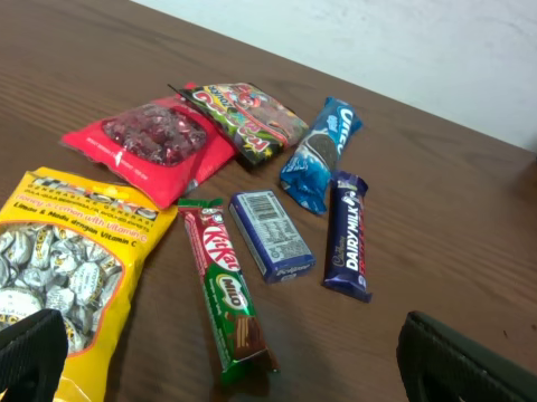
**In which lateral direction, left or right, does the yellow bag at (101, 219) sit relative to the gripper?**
From what I can see, left.

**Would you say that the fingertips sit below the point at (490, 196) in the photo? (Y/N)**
Y.

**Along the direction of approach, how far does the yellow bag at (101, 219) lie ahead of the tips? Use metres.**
Still 0.143 metres.

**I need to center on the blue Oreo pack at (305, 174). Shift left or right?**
Pretty sure it's right.

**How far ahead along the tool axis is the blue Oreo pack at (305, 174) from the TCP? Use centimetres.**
Roughly 22.7 centimetres.

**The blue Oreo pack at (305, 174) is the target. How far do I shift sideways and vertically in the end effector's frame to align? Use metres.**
You'd move 0.067 metres to the right and 0.048 metres down.

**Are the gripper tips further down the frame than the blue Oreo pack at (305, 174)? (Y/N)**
Y.

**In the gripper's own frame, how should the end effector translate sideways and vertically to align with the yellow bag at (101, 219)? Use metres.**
To line the gripper up with the yellow bag at (101, 219) in its own frame, it should move 0.086 metres to the left and 0.046 metres down.

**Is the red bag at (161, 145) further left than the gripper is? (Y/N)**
Y

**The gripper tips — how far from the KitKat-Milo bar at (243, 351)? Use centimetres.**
Estimated at 13.1 centimetres.

